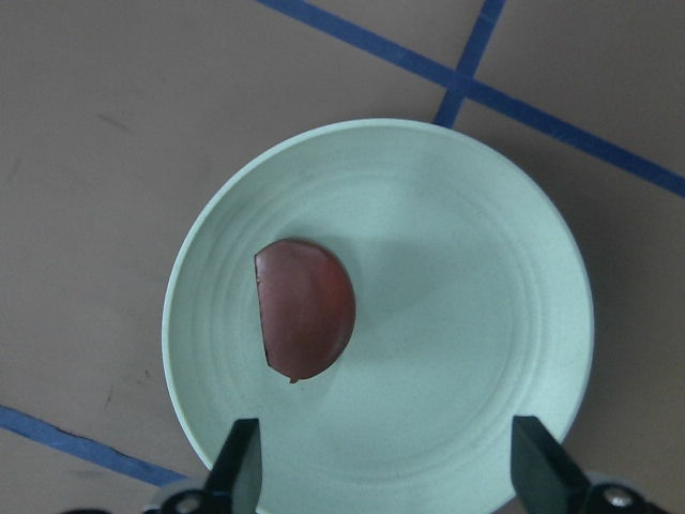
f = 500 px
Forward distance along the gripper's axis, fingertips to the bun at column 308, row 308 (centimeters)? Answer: 6.5 centimeters
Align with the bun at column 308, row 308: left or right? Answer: Left
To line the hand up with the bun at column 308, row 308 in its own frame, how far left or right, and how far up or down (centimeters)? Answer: Left: 2.9 centimeters and up: 2.8 centimeters
